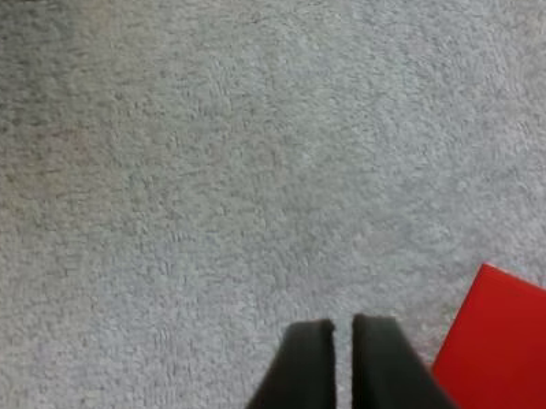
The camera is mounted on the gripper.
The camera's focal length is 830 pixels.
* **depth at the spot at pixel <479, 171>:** 25 centimeters
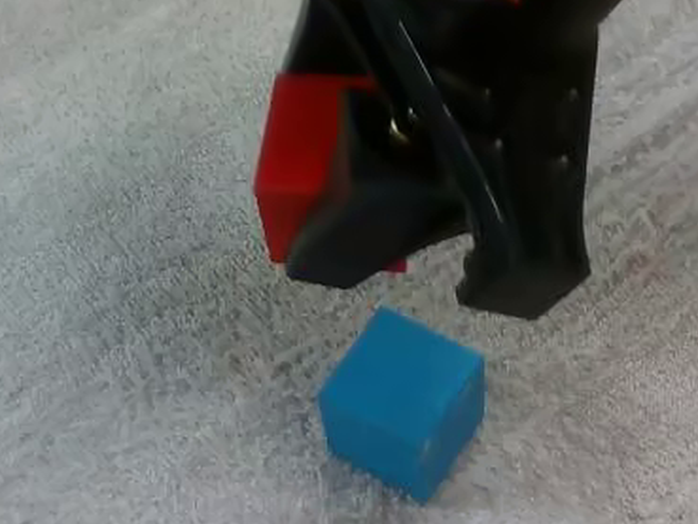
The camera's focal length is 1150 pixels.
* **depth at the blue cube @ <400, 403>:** 33 centimeters
